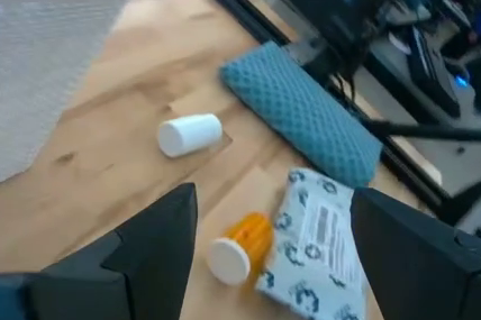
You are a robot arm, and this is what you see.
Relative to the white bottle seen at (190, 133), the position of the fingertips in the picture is lower.
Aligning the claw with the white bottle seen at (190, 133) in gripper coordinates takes 6.8 cm left and 7.9 cm down.
